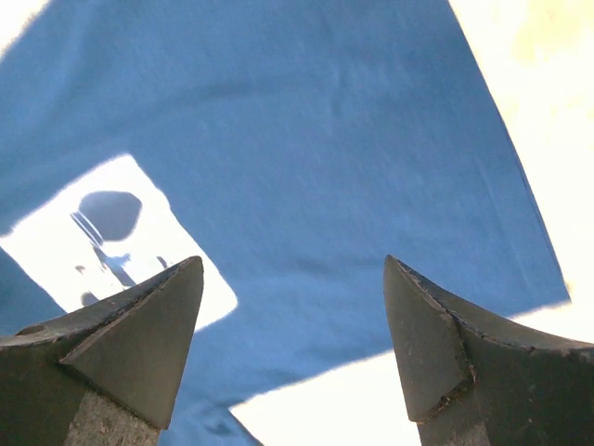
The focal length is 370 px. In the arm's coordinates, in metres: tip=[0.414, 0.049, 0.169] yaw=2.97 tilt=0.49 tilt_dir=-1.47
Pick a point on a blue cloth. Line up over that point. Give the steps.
Blue cloth: at (318, 138)
Where the gripper would land: (327, 167)
Error right in the image ≈ -0.006 m
Error up in the image ≈ 0.022 m
Image right, in the arm's axes = (cos(yaw), sin(yaw)) = (cos(2.97), sin(2.97)) = (-0.985, 0.171)
Image up, in the arm's axes = (-sin(yaw), cos(yaw)) = (-0.171, -0.985)
Move = error right × image right + error up × image up = -0.006 × (-0.985, 0.171) + 0.022 × (-0.171, -0.985) = (0.002, -0.023) m
Goal = tip + move = (0.414, 0.049) + (0.002, -0.023) = (0.416, 0.026) m
Length of the move = √(0.002² + (-0.023)²) = 0.023 m
Lined up before the move (within 0.02 m)? 0.023 ≥ 0.02, so no
